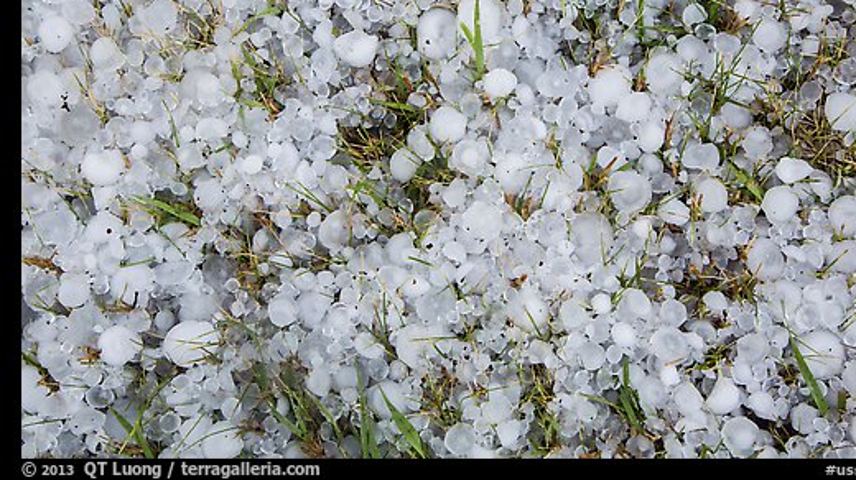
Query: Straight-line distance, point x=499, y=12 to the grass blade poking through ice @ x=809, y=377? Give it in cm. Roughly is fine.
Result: around 14 centimetres
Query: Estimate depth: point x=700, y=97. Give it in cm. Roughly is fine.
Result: around 43 centimetres
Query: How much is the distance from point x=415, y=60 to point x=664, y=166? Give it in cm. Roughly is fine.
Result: around 8 centimetres
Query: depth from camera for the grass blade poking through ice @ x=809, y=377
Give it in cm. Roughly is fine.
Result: around 41 centimetres
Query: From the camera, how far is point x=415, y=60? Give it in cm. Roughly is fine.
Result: around 43 centimetres
